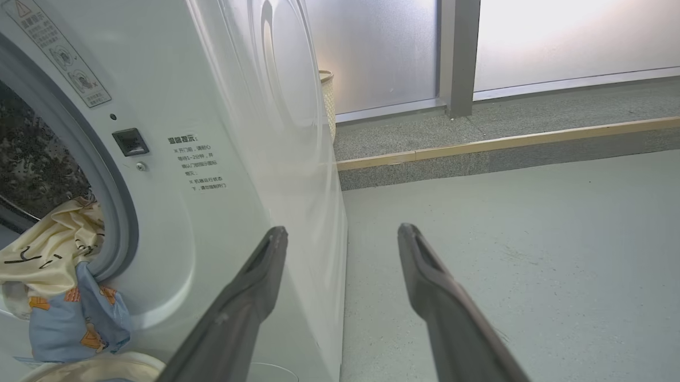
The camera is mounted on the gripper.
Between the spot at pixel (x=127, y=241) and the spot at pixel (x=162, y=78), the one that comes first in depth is the spot at pixel (x=162, y=78).
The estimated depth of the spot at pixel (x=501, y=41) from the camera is 102.8 centimetres.
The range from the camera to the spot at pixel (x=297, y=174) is 36.6 centimetres.
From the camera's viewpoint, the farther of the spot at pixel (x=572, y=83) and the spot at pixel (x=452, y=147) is the spot at pixel (x=572, y=83).
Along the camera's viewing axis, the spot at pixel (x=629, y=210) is 72.5 centimetres out.
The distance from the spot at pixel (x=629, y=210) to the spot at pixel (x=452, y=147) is 50.3 centimetres.
